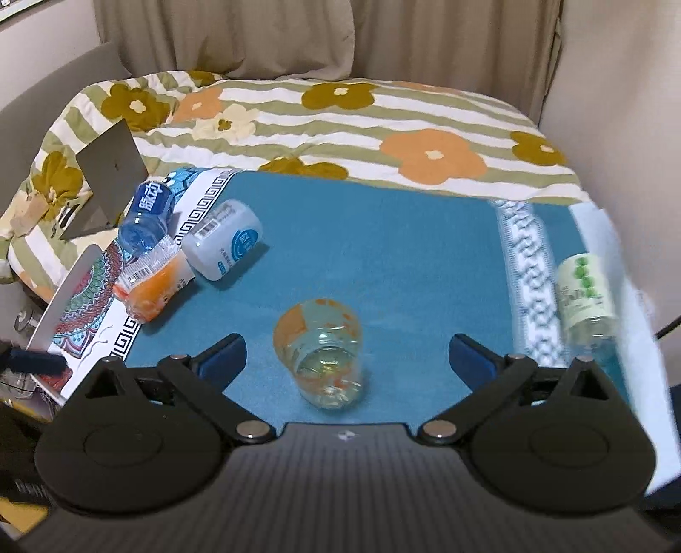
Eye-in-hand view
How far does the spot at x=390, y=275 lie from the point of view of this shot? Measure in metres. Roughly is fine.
0.34 m
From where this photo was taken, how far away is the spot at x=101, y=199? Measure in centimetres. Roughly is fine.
59 cm
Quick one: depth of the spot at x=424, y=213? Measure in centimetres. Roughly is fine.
40 cm
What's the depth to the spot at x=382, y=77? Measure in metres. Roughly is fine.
1.26 m
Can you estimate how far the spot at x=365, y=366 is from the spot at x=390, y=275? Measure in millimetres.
107 mm
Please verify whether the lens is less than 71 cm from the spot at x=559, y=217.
yes
